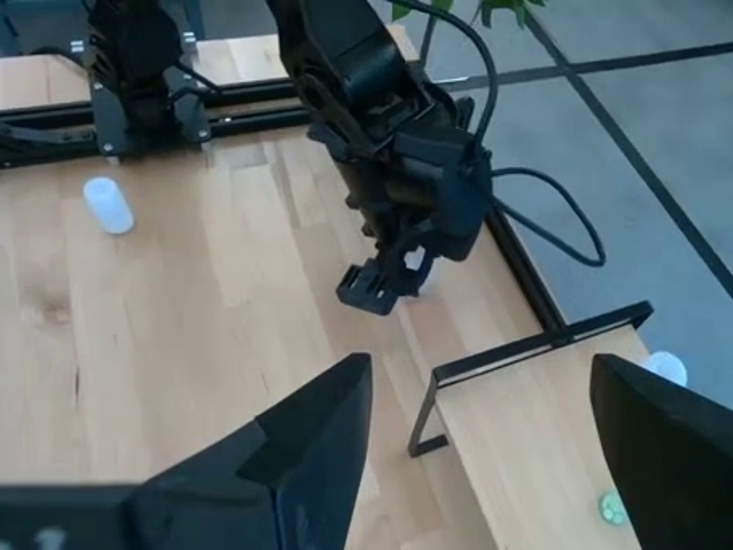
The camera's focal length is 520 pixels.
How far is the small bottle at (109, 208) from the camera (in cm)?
56.4
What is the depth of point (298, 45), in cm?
35.4
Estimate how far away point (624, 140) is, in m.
2.126
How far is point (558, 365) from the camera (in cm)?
43.4
